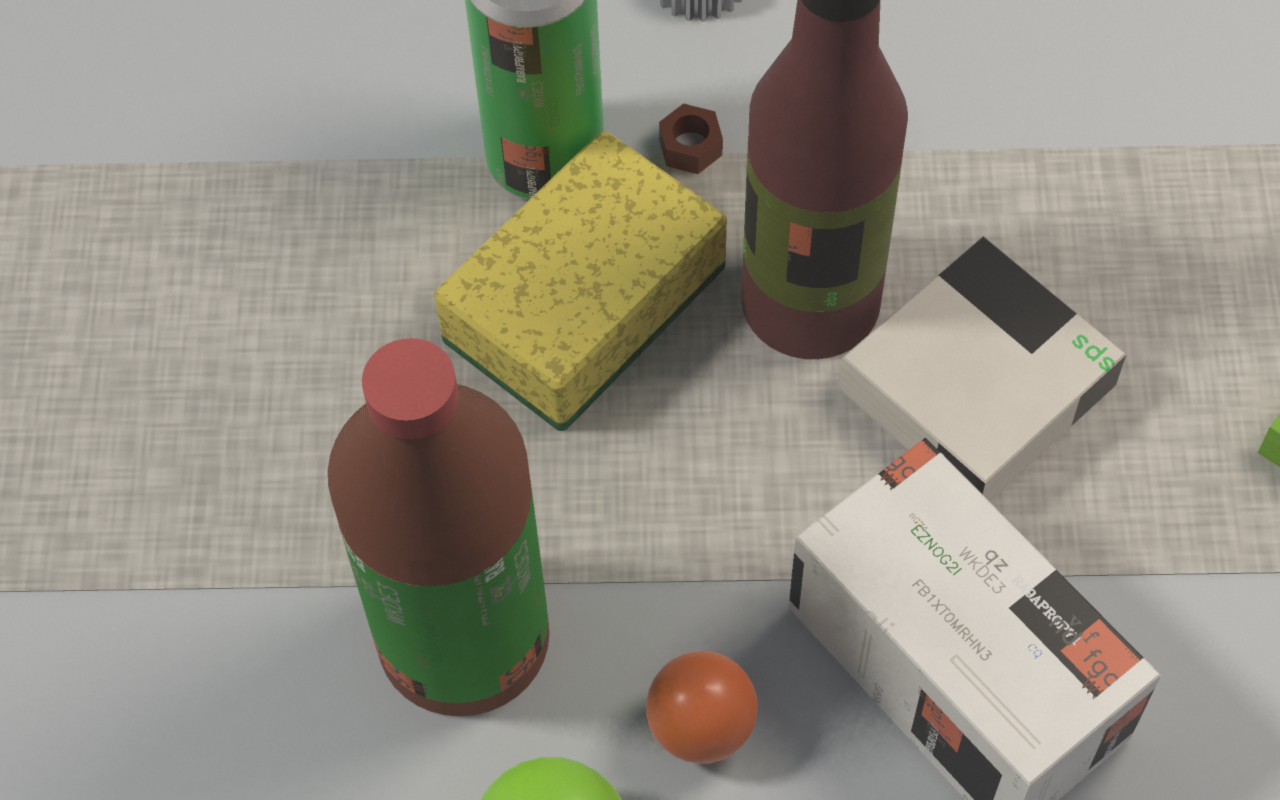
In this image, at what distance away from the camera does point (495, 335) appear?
0.964 meters

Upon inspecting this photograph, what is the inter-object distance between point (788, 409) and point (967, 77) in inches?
7.49

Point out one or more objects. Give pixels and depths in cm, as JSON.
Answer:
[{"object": "nut", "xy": [690, 124], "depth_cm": 105.2}, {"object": "ball", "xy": [701, 707], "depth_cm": 88.6}]

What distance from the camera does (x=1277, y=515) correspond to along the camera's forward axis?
3.164 ft

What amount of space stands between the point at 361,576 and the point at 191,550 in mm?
151

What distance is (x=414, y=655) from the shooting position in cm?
87.9

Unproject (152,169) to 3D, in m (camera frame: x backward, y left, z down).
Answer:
(-1.053, 0.217, -0.103)

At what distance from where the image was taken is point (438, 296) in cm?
97.4

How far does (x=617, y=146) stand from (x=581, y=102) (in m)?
0.031

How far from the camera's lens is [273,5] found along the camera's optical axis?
1096mm

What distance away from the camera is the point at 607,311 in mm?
968

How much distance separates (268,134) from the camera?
106.2 centimetres

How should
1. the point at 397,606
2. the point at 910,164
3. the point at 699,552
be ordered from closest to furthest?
the point at 397,606
the point at 699,552
the point at 910,164

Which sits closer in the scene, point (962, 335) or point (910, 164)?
point (962, 335)

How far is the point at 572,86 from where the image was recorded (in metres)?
0.970

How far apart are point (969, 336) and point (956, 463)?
5.7cm

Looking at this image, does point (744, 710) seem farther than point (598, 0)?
No

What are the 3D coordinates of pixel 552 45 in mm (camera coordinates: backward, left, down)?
(-940, 35, -141)
